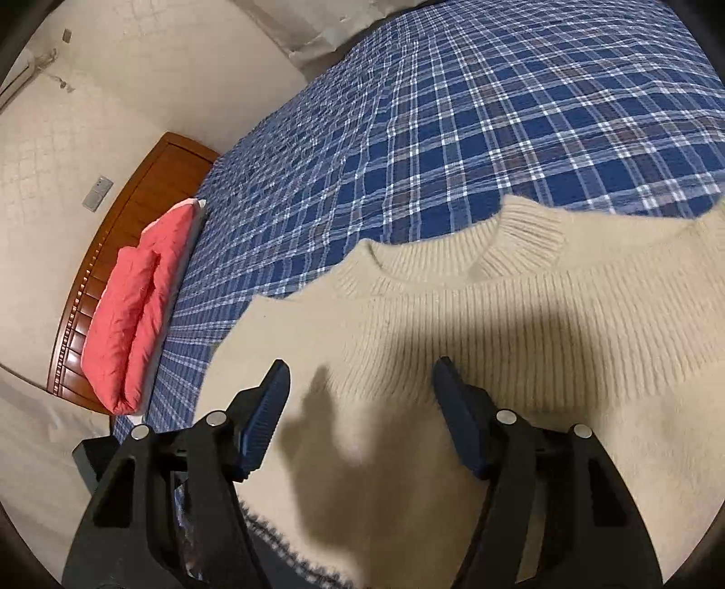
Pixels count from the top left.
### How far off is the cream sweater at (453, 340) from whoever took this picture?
0.117 metres

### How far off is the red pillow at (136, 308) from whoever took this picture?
0.526 metres

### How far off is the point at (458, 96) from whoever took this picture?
0.207 metres

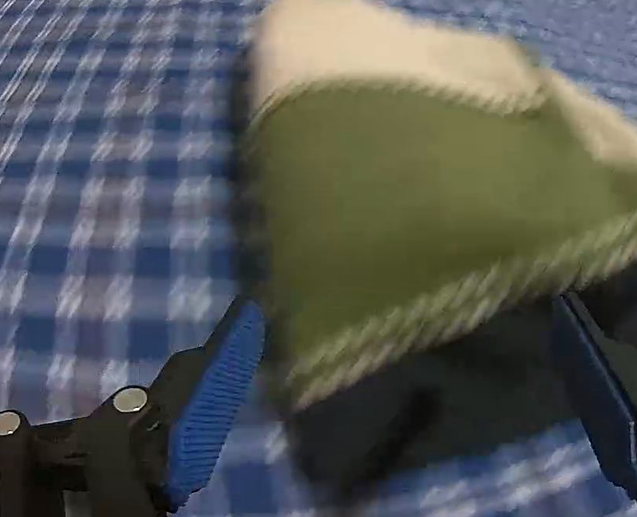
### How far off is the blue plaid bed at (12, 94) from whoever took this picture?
0.262 metres

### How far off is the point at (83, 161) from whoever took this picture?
0.238 metres

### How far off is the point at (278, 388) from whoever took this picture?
0.181 metres

